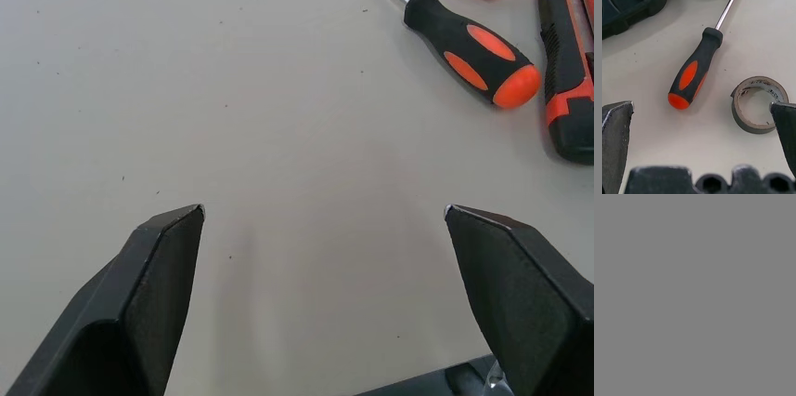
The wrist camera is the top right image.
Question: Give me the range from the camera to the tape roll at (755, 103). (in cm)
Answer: 20.9 cm

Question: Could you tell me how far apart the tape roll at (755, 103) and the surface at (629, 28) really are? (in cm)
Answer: 16.2 cm

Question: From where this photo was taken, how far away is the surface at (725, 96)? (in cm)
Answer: 21.8 cm

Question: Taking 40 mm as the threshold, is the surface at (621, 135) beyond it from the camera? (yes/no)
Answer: yes

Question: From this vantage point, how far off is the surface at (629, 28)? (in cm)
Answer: 25.1 cm

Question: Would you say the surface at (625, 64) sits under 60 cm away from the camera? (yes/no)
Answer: yes

